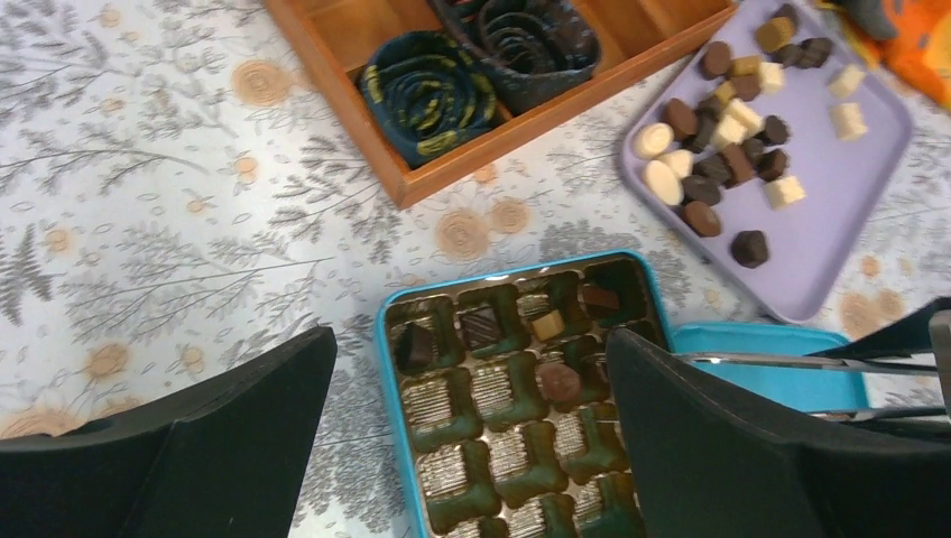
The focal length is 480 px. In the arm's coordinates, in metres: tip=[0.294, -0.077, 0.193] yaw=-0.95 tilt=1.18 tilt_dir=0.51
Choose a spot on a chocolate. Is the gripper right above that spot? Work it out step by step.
Chocolate: pixel (747, 247)
Spot straight below the gripper: (410, 376)
Error right in the image ≈ 0.273 m
Error up in the image ≈ 0.110 m
Image right, in the arm's axes = (cos(yaw), sin(yaw)) = (cos(-0.95), sin(-0.95)) = (0.582, -0.813)
Image up, in the arm's axes = (-sin(yaw), cos(yaw)) = (0.813, 0.582)
Move = error right × image right + error up × image up = 0.273 × (0.582, -0.813) + 0.110 × (0.813, 0.582) = (0.248, -0.158) m
Target = tip + move = (0.294, -0.077) + (0.248, -0.158) = (0.542, -0.235) m
Length of the move = √(0.248² + (-0.158)²) = 0.294 m
Lined up (within 0.02 m)? 0.294 ≥ 0.02, so no
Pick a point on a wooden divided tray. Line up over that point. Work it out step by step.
Wooden divided tray: pixel (652, 30)
Spot straight below the gripper: (410, 376)
Error right in the image ≈ 0.184 m
Error up in the image ≈ 0.281 m
Image right, in the arm's axes = (cos(yaw), sin(yaw)) = (cos(-0.95), sin(-0.95)) = (0.582, -0.813)
Image up, in the arm's axes = (-sin(yaw), cos(yaw)) = (0.813, 0.582)
Move = error right × image right + error up × image up = 0.184 × (0.582, -0.813) + 0.281 × (0.813, 0.582) = (0.336, 0.014) m
Target = tip + move = (0.294, -0.077) + (0.336, 0.014) = (0.630, -0.063) m
Length of the move = √(0.336² + 0.014²) = 0.336 m
Already lined up (within 0.02 m)? 0.336 ≥ 0.02, so no
